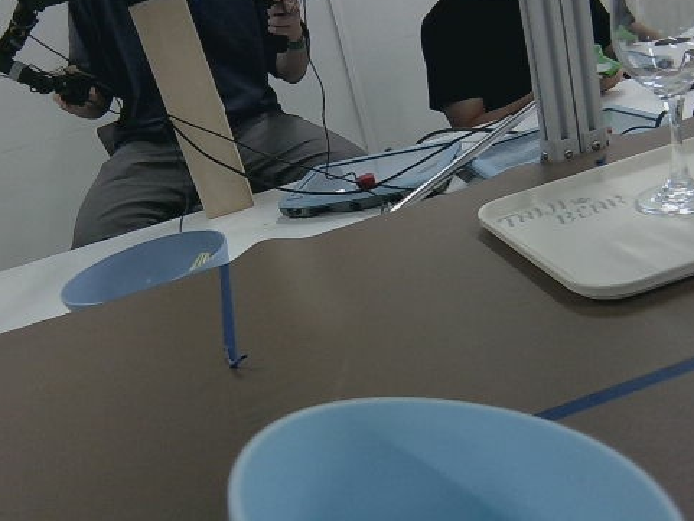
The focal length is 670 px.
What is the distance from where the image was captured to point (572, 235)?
60.8 centimetres

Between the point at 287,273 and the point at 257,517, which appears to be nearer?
the point at 257,517

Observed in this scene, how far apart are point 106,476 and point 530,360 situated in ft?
0.936

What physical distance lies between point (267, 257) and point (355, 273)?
16.3cm

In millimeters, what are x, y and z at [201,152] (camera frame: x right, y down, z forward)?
(-223, -165, 1038)

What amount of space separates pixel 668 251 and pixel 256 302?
0.378 metres

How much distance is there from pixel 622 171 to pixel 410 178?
403 mm

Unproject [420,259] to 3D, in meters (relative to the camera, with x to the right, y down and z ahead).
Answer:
(0.073, -0.001, 0.664)

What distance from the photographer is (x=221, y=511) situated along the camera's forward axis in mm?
370

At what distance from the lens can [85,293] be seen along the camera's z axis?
872 mm

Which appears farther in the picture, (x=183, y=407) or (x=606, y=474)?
(x=183, y=407)

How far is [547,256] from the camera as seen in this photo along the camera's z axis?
1.895ft

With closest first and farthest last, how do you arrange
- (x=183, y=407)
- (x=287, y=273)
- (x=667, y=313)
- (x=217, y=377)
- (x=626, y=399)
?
1. (x=626, y=399)
2. (x=667, y=313)
3. (x=183, y=407)
4. (x=217, y=377)
5. (x=287, y=273)

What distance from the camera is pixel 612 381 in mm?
394

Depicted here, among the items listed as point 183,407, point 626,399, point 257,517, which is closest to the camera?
point 257,517

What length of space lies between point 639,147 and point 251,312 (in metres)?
0.472

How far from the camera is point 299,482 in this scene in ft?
0.538

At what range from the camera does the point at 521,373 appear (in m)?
0.428

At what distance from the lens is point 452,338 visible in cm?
49.6

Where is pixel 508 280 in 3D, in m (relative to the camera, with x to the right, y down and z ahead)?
(0.138, 0.017, 0.569)

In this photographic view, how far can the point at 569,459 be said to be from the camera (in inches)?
6.33

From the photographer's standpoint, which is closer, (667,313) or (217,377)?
(667,313)

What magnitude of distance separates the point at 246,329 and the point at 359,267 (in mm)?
139
